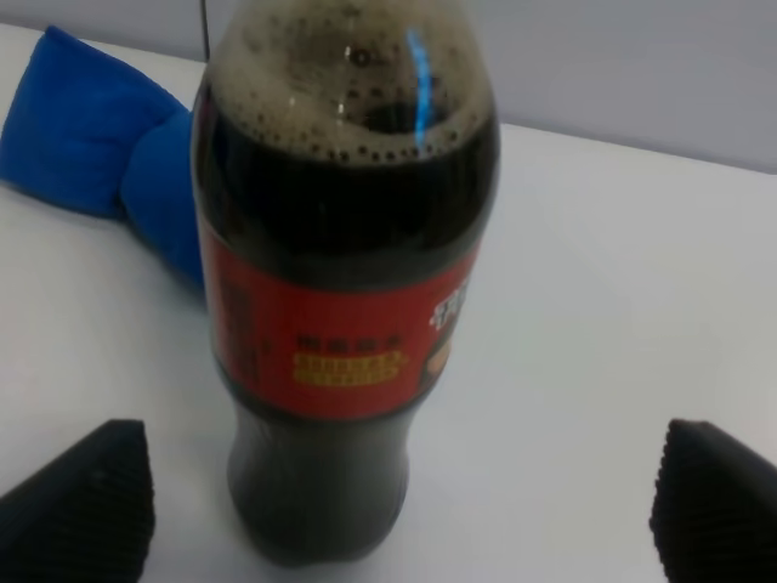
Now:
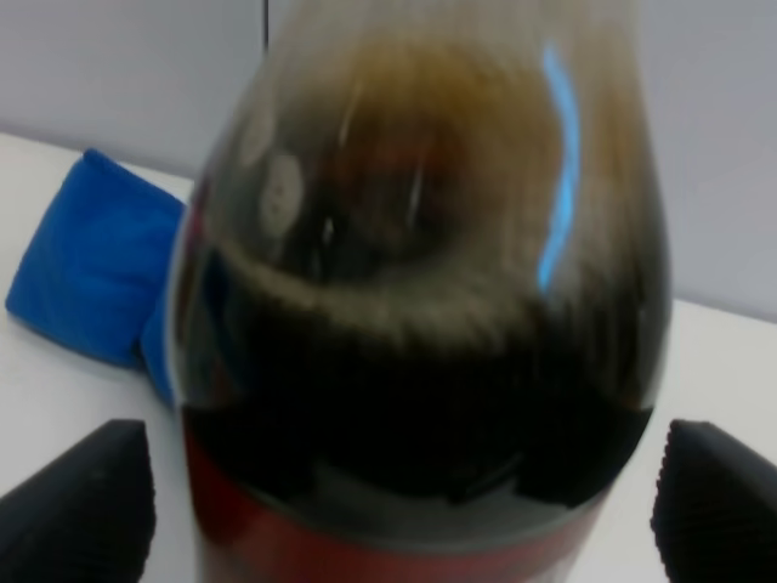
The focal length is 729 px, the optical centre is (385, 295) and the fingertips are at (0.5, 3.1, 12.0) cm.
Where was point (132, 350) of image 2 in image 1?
[113, 201]
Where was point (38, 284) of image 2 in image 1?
[22, 149]
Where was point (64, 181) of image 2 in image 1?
[32, 56]
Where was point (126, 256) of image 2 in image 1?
[98, 121]
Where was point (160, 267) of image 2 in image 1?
[129, 129]
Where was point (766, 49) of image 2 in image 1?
out of view
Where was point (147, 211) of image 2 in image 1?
[110, 81]
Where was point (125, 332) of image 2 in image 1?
[104, 186]
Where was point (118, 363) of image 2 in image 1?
[99, 214]
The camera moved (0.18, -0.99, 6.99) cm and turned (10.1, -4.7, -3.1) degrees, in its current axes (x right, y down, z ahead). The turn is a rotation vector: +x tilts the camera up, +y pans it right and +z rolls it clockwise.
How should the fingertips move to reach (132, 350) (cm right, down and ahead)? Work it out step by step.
Match in image 1: (113, 201)
Lens distortion: small
With the camera's turn undone = (113, 201) rotated by (-10.1, 4.7, 3.1) degrees = (183, 318)
Shift in x = 183 − 132 = 51 px
Pixels from centre = 183 − 385 = -202 px
Depth = (focal length × move right − pixels from centre × move ahead) ÷ shift = (729 × 0.18 − (-202) × 6.99) ÷ 51 = (131.22 − (-1411.98)) ÷ 51 = 1543.2 ÷ 51 = 30.3 cm
Right of the camera = (x − centre x) × depth ÷ focal length = (132 − 385) × 30.3 ÷ 729 = -10.5 cm
Down from the camera = (y − centre y) × depth ÷ focal length = (350 − 295) × 30.3 ÷ 729 = 2.3 cm
From the fingertips = (right, down, depth) − fingertips = (-10.5, 2.3, 30.3) − (0.5, 3.1, 12.0) = (-11.0, -0.8, 18.3) cm
Would closing now pinch that exact spot? no
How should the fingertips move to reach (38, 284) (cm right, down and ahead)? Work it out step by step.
Match in image 1: (22, 149)
Lens distortion: small
With the camera's turn undone = (22, 149) rotated by (-10.1, 4.7, 3.1) degrees = (105, 266)
Shift in x = 105 − 38 = 67 px
Pixels from centre = 105 − 385 = -280 px
Depth = (focal length × move right − pixels from centre × move ahead) ÷ shift = (729 × 0.18 − (-280) × 6.99) ÷ 67 = (131.22 − (-1957.2)) ÷ 67 = 2088.42 ÷ 67 = 31.2 cm
Right of the camera ≈ -14.7 cm
Down from the camera ≈ -0.5 cm
From the fingertips = (right, down, depth) − fingertips = (-14.7, -0.5, 31.2) − (0.5, 3.1, 12.0) = (-15.2, -3.6, 19.2) cm
Would closing now pinch that exact spot? no
